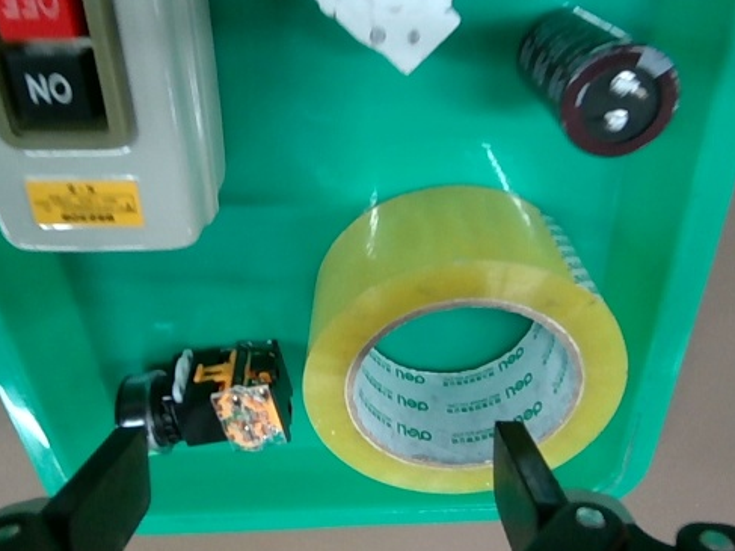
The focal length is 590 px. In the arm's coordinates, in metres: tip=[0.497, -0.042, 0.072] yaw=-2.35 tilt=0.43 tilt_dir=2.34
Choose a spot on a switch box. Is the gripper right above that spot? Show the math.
Switch box: pixel (62, 56)
Going straight down, the gripper lands at: (329, 353)
Gap right in the image: about -0.059 m
Gap up in the image: about 0.099 m
Image right, in the arm's axes = (cos(yaw), sin(yaw)) = (cos(-2.35), sin(-2.35)) = (-0.703, -0.711)
Image up, in the arm's axes = (-sin(yaw), cos(yaw)) = (0.711, -0.703)
Move = gap right * image right + gap up * image up = -0.059 * (-0.703, -0.711) + 0.099 * (0.711, -0.703) = (0.112, -0.028) m
Target = tip + move = (0.497, -0.042) + (0.112, -0.028) = (0.609, -0.070) m
Distance to move = sqrt(0.112^2 + (-0.028)^2) = 0.115 m
Lined up (within 0.02 m)? 0.115 >= 0.02, so no
